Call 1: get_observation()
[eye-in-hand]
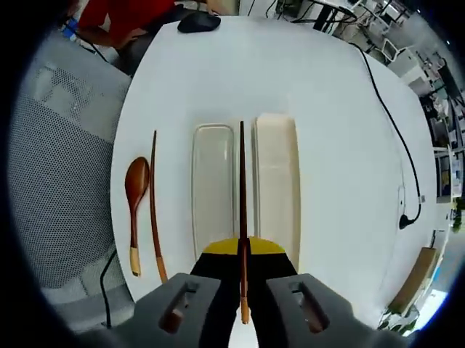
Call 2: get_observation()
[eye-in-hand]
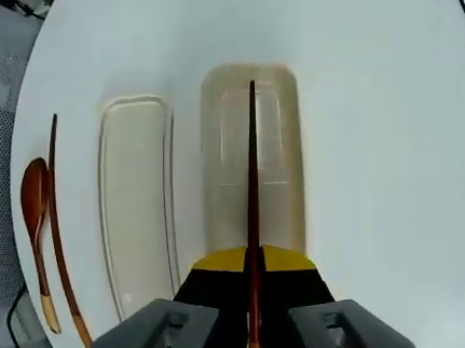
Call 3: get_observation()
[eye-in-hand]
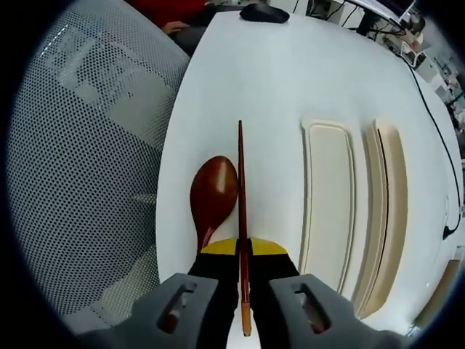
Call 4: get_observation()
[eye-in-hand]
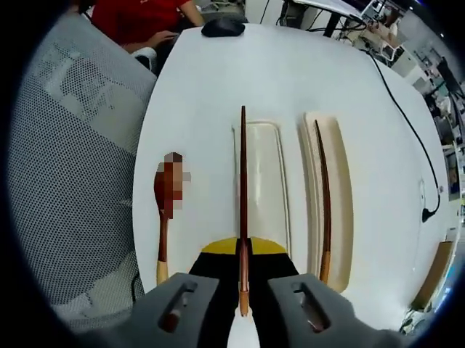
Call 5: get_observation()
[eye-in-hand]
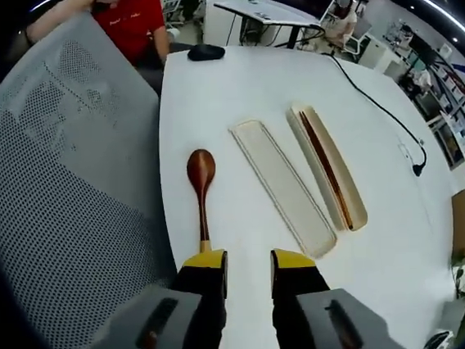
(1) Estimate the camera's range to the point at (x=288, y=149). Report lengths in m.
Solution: 0.271 m.
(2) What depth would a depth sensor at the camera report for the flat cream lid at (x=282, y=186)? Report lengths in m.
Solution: 0.241 m.
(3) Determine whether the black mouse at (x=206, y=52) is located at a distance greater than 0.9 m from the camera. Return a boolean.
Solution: False
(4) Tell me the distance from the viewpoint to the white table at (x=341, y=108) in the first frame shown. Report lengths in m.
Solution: 0.219 m.
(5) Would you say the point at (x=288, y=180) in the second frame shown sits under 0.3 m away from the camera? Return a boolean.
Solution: True
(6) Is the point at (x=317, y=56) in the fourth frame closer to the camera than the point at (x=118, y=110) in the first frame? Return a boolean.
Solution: False
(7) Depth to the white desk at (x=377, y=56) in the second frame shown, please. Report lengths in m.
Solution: 0.131 m.
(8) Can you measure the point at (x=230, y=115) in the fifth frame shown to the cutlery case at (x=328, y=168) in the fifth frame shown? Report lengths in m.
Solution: 0.190 m.
